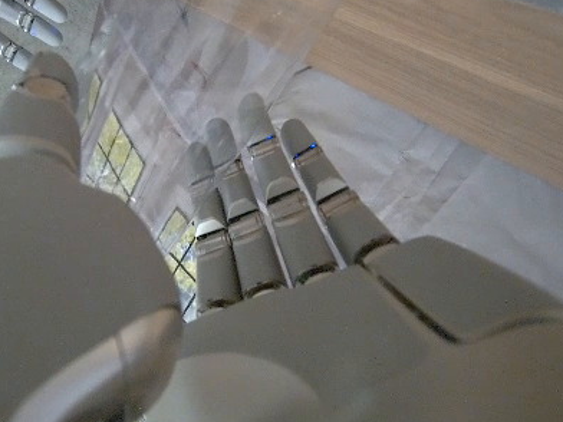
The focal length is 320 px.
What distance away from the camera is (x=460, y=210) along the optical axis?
1.382ft

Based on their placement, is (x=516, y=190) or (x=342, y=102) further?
(x=342, y=102)

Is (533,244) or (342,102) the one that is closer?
(533,244)

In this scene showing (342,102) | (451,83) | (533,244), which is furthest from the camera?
(342,102)

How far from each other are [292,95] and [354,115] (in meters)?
0.095

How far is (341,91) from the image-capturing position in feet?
1.546

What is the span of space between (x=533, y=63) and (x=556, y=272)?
23.3 centimetres

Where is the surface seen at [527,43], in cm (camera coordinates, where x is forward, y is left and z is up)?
(23.8, -15.2, 9.8)

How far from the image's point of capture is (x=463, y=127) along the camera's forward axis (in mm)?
419

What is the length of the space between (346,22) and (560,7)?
170 mm

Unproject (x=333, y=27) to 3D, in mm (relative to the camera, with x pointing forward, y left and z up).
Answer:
(358, -52, 179)

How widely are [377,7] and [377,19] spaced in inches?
0.67

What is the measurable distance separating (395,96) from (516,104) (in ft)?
0.476

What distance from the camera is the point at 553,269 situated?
39.3 centimetres

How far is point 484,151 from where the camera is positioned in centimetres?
41.9

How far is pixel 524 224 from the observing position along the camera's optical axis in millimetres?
404

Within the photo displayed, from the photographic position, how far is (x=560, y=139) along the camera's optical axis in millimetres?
333

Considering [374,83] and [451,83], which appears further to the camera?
[374,83]

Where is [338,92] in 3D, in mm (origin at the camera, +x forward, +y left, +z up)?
(472, -74, 153)

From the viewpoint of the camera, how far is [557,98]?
276 mm

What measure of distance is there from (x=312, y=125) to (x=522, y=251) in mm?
274

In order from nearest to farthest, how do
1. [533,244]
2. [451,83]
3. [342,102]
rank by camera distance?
[451,83], [533,244], [342,102]

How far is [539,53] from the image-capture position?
24.1cm
